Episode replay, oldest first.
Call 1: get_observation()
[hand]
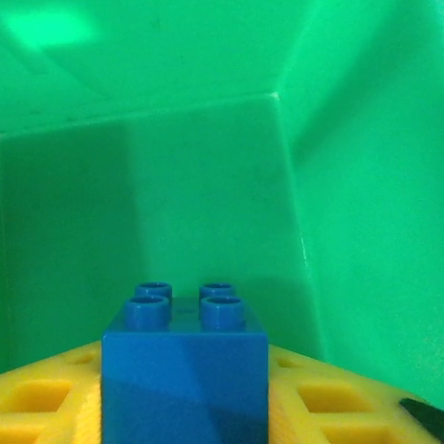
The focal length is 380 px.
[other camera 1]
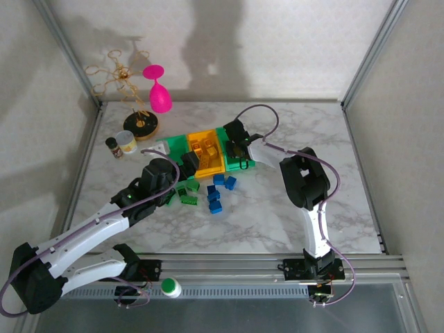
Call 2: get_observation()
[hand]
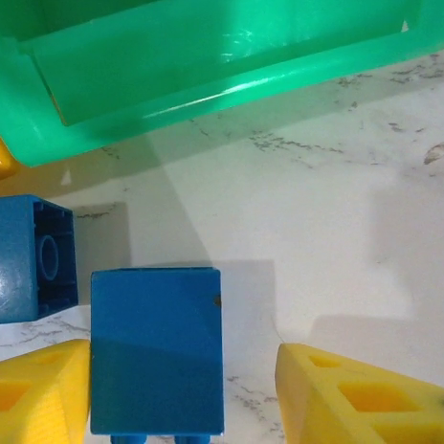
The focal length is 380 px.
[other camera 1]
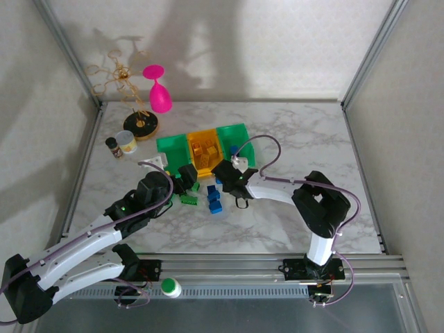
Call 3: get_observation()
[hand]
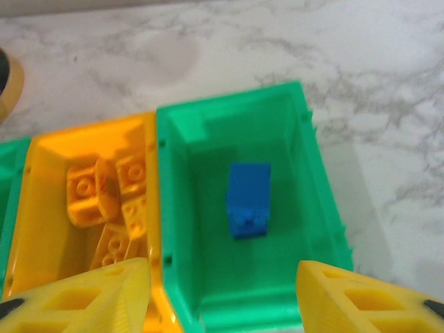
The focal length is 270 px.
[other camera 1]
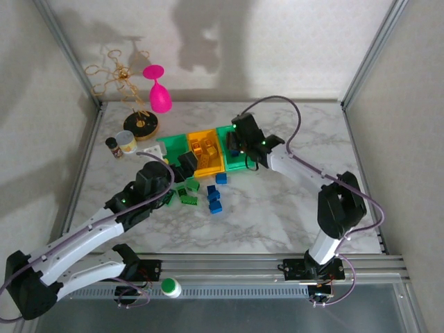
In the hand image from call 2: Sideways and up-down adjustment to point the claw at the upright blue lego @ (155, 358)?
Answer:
Slide 0.007 metres left and 0.005 metres up.
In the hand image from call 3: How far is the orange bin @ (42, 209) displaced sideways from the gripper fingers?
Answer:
For the orange bin @ (42, 209): 0.157 metres left.
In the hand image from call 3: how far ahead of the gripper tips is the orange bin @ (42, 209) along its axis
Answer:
Around 0.127 metres forward.
